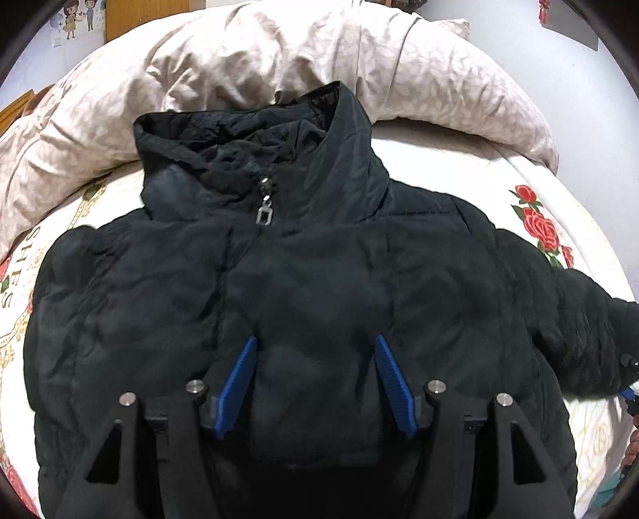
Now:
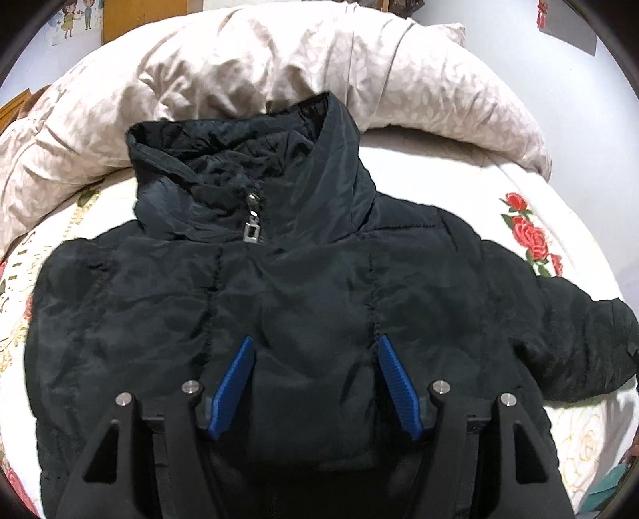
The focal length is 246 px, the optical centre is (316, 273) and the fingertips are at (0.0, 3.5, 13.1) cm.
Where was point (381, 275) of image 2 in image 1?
[399, 255]
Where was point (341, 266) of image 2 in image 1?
[360, 247]
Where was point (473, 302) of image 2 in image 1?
[491, 285]
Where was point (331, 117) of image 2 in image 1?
[342, 105]
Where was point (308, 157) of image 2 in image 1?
[320, 144]
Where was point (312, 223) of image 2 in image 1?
[326, 207]
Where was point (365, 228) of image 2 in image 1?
[380, 213]
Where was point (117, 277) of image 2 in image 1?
[123, 260]
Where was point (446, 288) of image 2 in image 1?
[464, 270]
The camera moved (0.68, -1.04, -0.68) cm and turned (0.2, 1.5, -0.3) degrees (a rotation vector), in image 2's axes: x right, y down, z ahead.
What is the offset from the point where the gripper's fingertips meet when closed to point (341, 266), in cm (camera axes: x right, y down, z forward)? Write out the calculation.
Match in image 1: (360, 247)
Lens distortion: small
Corrected for the turn = (360, 247) rotated by (-0.2, -1.5, 0.3) degrees = (354, 248)
Disparity in y = 248 - 266 = -18 px
Pixels from centre = 248 - 273 = -25 px
Depth = (focal length * move down - pixels from centre * move ahead) / disparity = (246 * (-1.04) - (-25) * (-0.68)) / (-18) = (-255.84 - 17) / (-18) = -272.84 / (-18) = 15.2 cm
Right of the camera = (x - centre x) * depth / focal length = (341 - 316) * 15.2 / 246 = 1.5 cm
Down from the camera = (y - centre y) * depth / focal length = (266 - 273) * 15.2 / 246 = -0.4 cm
From the fingertips = (right, down, depth) - fingertips = (1.5, -0.4, 15.2) - (0.0, 3.5, 13.1) = (1.5, -3.9, 2.1) cm
Between the fingers? no
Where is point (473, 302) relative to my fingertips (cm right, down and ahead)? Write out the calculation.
Match in image 1: (491, 285)
Lens distortion: too large to triangulate
Estimated depth ≈ 15.2 cm
Right of the camera ≈ 11.4 cm
Down from the camera ≈ 2.1 cm
From the fingertips = (right, down, depth) - fingertips = (11.4, 2.1, 15.2) - (0.0, 3.5, 13.1) = (11.4, -1.4, 2.1) cm
Between the fingers? no
